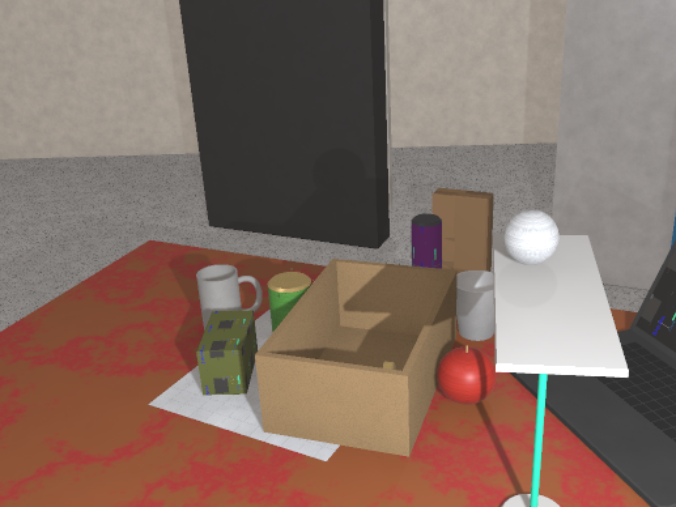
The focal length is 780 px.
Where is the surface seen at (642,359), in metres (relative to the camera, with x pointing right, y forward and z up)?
(0.443, 1.128, -0.155)

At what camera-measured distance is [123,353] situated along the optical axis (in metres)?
1.251

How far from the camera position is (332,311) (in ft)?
4.078

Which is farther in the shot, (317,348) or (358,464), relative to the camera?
(317,348)

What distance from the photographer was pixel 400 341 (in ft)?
4.036

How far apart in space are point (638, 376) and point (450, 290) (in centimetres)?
28.9

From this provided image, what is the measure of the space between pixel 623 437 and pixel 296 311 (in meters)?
0.458

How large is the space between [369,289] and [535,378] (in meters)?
0.293

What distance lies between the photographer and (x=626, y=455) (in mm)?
941

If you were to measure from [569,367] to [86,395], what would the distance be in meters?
0.768

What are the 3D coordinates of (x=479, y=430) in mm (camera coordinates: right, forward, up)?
(185, 1020, -232)

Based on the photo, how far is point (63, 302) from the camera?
142.8 centimetres

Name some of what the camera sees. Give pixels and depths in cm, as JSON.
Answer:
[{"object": "ball", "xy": [530, 237], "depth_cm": 76.9}, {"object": "mug", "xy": [222, 290], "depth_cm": 124.2}, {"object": "cup", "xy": [475, 305], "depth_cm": 119.3}]

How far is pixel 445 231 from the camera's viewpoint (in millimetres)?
2680

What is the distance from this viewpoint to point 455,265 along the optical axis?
2.715 m

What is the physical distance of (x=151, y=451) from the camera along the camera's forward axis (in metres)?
1.019

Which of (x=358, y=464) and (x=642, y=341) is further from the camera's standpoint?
(x=642, y=341)
